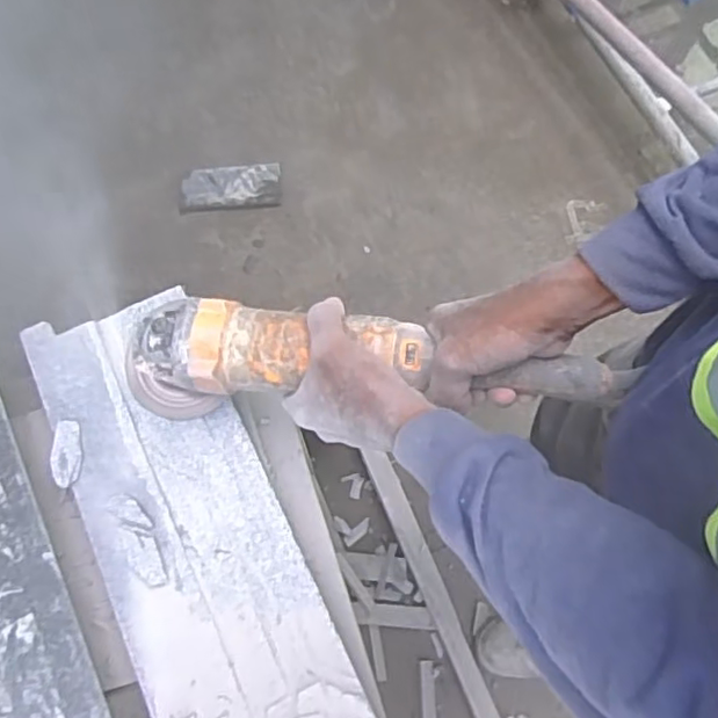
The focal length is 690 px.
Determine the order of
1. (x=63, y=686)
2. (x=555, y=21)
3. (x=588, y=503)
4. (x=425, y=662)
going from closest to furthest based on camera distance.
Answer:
(x=588, y=503) → (x=63, y=686) → (x=425, y=662) → (x=555, y=21)

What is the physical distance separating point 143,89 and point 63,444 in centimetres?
138.9

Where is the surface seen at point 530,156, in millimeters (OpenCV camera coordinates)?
(393, -467, 1593)

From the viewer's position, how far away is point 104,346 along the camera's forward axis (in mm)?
614

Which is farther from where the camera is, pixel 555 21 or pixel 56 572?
pixel 555 21

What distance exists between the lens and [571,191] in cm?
156.3

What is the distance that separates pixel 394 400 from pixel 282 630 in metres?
0.221

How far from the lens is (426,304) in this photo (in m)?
1.509

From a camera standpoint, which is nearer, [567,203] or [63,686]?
[63,686]

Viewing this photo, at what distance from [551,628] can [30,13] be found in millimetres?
1957

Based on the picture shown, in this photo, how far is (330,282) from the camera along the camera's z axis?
5.044 feet

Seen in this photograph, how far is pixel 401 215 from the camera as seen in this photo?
1.547 meters

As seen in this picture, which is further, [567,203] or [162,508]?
[567,203]

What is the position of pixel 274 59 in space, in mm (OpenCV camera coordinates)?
(-210, -743, 1691)

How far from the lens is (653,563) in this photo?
34.1 centimetres

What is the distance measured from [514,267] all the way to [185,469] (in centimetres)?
111.2

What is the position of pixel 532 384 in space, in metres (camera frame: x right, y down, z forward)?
(0.122, 0.018, 0.491)

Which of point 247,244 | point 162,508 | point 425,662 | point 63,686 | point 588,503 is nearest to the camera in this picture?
point 588,503

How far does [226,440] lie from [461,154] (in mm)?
1201

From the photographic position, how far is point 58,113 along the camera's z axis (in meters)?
1.650

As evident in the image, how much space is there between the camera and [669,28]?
6.364ft

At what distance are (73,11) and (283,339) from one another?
1675 mm

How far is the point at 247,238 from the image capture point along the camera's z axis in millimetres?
1539
